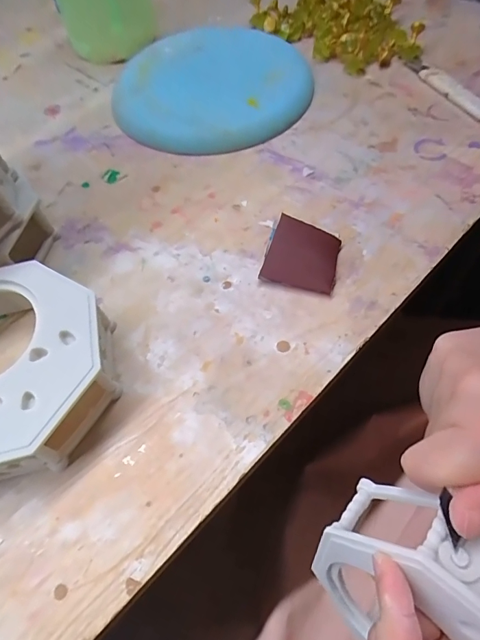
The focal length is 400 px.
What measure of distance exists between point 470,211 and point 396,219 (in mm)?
54

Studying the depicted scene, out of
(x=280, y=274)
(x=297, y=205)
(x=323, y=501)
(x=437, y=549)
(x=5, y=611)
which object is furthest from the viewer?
(x=323, y=501)

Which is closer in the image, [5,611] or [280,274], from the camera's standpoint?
[5,611]

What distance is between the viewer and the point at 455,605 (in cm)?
14.6

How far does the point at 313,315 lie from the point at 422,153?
179mm

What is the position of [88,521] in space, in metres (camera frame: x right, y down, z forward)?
(-0.074, 0.099, 0.197)

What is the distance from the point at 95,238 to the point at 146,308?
0.078m

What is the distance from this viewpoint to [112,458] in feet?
0.699

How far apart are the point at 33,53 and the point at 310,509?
1.807 ft

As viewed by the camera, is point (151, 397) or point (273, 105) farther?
point (273, 105)

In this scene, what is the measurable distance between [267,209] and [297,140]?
8.3cm

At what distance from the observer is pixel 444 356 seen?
0.620 ft

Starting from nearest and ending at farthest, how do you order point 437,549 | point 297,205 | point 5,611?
point 437,549 < point 5,611 < point 297,205

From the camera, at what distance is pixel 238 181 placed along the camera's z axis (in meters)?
0.315

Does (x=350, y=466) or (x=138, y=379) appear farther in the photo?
(x=350, y=466)

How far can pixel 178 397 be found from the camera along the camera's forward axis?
22.8cm

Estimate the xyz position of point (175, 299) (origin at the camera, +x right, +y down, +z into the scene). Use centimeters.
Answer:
(-4.2, -1.3, 26.3)

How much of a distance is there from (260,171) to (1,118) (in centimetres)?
26.6

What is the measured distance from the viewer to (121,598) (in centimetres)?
18.0

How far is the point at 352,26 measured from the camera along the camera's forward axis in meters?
0.404

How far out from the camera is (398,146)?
0.328m

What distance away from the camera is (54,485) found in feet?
0.681

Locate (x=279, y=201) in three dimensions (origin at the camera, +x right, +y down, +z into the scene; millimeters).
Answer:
(30, -89, 302)
